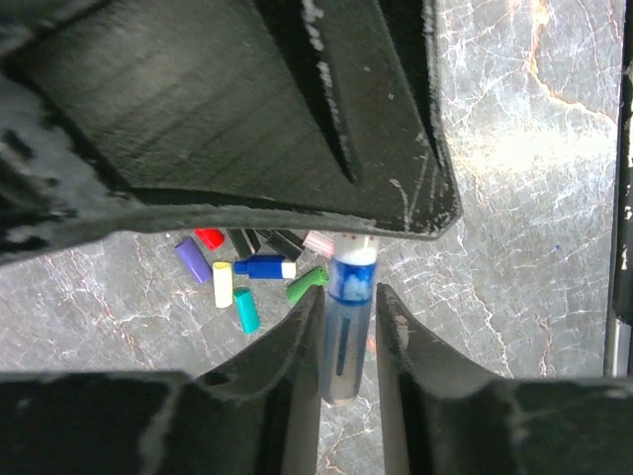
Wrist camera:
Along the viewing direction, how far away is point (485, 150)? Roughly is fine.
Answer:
It's roughly 25 cm from the lens.
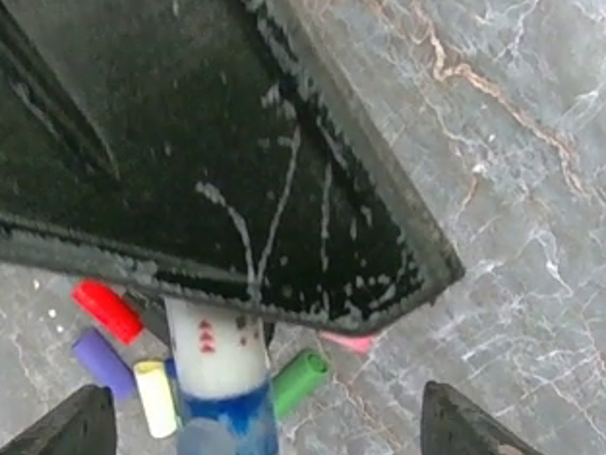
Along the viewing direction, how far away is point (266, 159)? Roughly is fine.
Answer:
It's roughly 8 cm from the lens.
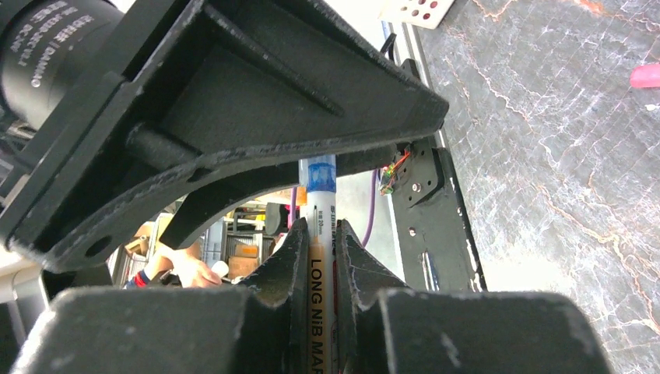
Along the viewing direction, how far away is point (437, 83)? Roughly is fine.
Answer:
It's roughly 40 cm from the lens.
